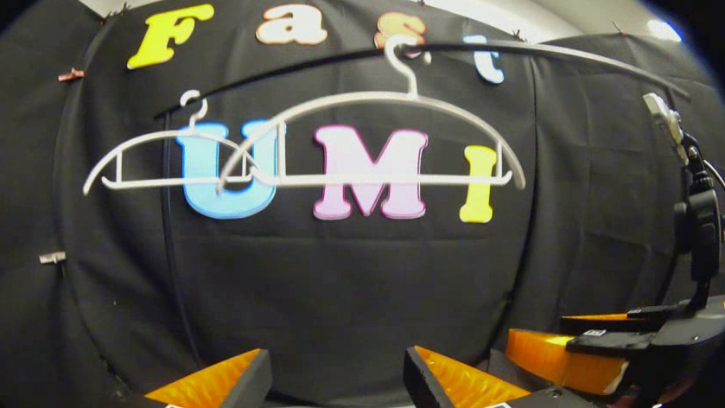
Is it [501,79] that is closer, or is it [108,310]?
[108,310]

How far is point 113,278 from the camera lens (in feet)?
1.927

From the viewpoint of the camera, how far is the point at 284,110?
0.757 m

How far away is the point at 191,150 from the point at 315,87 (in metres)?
0.426

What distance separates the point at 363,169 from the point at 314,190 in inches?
5.96

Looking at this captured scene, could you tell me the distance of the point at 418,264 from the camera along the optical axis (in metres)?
0.801

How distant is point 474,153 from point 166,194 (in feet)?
2.956

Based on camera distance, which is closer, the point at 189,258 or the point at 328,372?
the point at 189,258

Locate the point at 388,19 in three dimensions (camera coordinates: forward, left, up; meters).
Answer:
(0.833, -0.122, 0.809)

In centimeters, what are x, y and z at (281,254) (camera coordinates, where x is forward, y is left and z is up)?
(71.2, 21.9, -15.4)

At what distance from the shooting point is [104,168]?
0.569 meters

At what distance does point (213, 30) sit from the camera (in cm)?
66.3

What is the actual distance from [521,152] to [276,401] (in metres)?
1.448

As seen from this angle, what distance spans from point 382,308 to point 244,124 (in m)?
0.745

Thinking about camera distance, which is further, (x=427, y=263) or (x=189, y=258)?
(x=427, y=263)

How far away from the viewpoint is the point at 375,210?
760mm

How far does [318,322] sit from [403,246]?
0.363 metres

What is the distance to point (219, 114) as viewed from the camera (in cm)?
70.1

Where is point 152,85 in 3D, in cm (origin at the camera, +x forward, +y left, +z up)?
(61.2, 64.9, 45.8)

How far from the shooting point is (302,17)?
75.6 cm

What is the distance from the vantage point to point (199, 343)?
673mm
